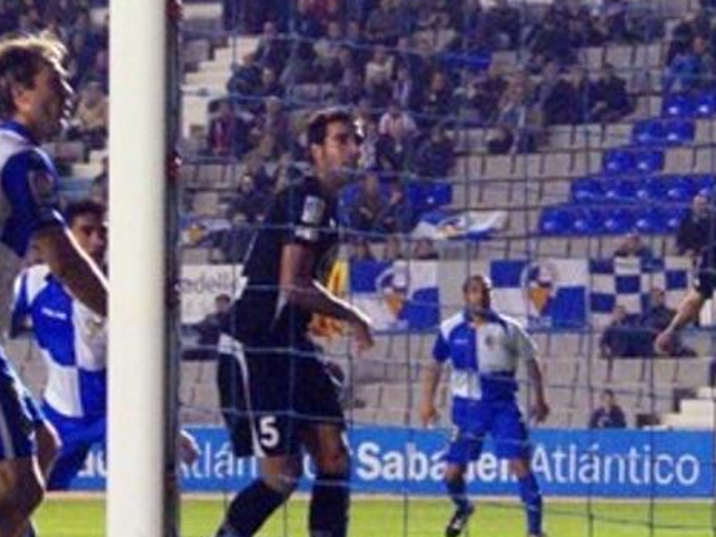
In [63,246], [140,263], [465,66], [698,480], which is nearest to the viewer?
[140,263]

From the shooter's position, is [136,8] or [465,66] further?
[465,66]

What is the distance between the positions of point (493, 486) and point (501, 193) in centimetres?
1717

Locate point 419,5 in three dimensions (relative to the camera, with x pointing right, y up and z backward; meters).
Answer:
(0.26, 1.13, -12.44)

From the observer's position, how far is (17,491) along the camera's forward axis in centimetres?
979

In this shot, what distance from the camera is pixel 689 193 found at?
1701 centimetres

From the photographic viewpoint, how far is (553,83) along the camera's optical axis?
12071 millimetres

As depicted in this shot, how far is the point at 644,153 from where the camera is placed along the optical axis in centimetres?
1330

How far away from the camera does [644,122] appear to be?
41.5 feet

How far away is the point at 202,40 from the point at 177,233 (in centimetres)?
197

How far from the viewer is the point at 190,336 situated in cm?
1087

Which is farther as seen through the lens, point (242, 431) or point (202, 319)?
point (242, 431)

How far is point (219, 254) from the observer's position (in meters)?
10.8

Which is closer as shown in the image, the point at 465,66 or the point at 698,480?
the point at 465,66

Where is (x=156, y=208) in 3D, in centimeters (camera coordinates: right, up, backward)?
(-44, 13, -638)

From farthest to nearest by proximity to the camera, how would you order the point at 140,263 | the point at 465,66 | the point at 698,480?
1. the point at 698,480
2. the point at 465,66
3. the point at 140,263

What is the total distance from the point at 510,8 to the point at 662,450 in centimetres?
1609

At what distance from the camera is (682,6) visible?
1449 cm

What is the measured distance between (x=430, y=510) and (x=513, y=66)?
537 inches

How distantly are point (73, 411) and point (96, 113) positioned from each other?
5.05 feet

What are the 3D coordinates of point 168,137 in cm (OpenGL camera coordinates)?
(-42, 29, -640)

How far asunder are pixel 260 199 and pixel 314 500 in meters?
1.34

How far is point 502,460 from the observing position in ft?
86.8
